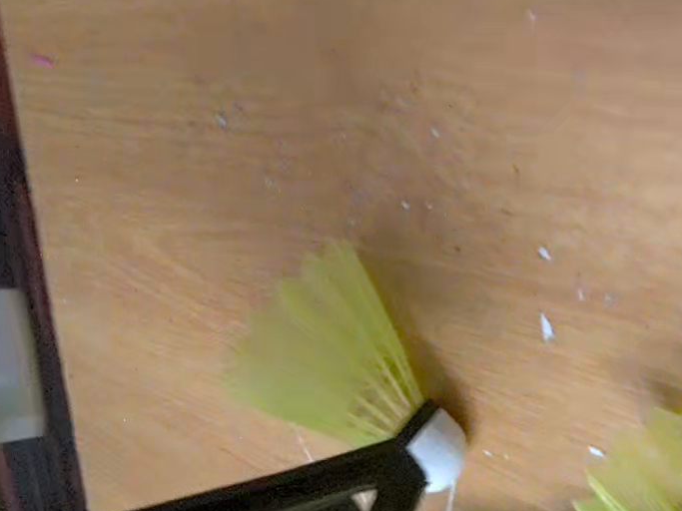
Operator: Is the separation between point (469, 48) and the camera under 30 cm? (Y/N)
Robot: Y
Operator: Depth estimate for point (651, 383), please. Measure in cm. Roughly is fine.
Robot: Point (651, 383) sits about 17 cm away.
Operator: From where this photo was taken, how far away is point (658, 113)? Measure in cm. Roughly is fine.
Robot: I'd say 16 cm.
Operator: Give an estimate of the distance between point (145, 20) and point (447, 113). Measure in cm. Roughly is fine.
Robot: It comes to 17 cm.
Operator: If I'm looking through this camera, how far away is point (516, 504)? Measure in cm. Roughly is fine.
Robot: 21 cm.
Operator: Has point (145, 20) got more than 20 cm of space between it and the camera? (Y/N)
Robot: Y
